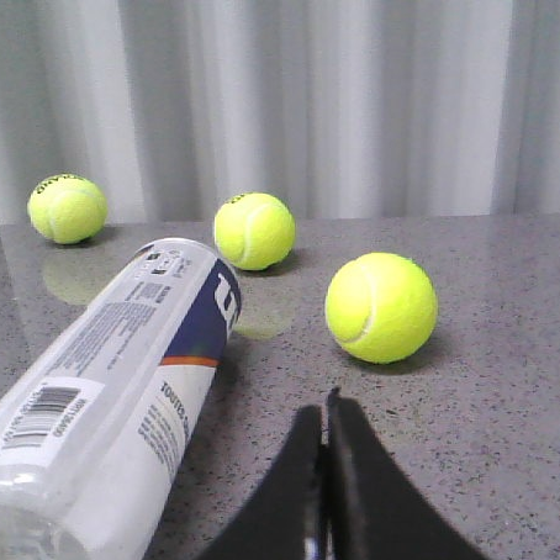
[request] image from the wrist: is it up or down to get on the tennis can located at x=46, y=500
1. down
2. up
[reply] 1. down
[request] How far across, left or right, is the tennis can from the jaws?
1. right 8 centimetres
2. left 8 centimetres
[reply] 2. left 8 centimetres
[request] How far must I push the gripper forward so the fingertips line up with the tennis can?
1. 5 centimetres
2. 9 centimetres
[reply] 1. 5 centimetres
